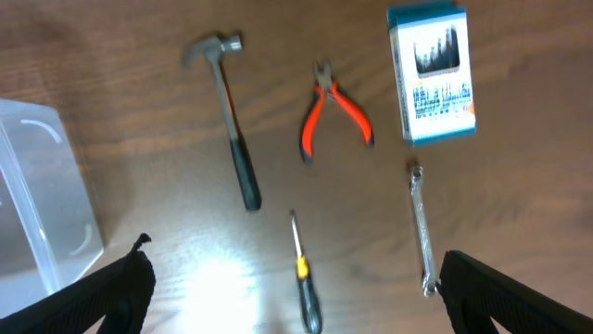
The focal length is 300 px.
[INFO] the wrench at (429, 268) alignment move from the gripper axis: 164 millimetres right and 195 millimetres down
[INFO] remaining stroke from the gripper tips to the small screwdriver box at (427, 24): 268 millimetres
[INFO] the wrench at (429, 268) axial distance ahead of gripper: 210 millimetres
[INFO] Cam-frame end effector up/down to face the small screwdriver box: up
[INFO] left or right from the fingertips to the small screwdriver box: right
